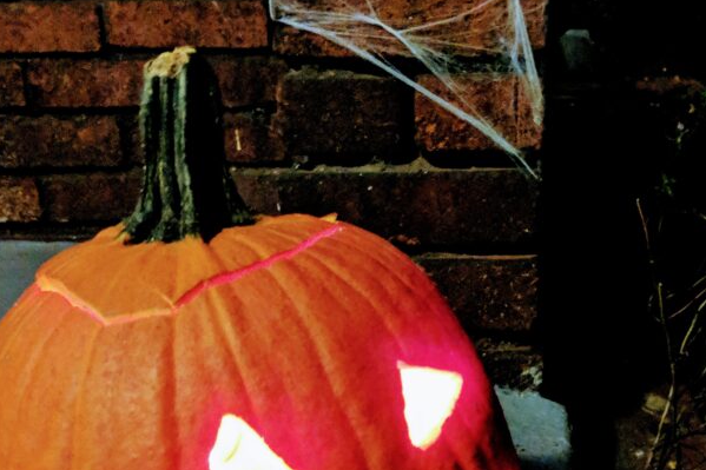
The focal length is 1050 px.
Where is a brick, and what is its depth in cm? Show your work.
Location: (408, 202)
Edge pixels: (238, 185), (535, 214)
Size in the image = √((535 - 238)² + (214 - 185)²) = 298 px
Physical size ≈ 22.8 cm
Distance from the camera = focal length · physical size / size in the image = 1050 · 22.8 / 298 = 80.3 cm
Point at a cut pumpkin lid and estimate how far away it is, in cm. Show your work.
Location: (172, 265)
Edge pixels: (41, 291), (341, 226)
Size in the image = √((341 - 41)² + (291 - 226)²) = 307 px
Physical size ≈ 15.9 cm
Distance from the camera = focal length · physical size / size in the image = 1050 · 15.9 / 307 = 54.4 cm
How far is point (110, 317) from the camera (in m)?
0.52
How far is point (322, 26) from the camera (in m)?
0.77
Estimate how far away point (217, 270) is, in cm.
53.7
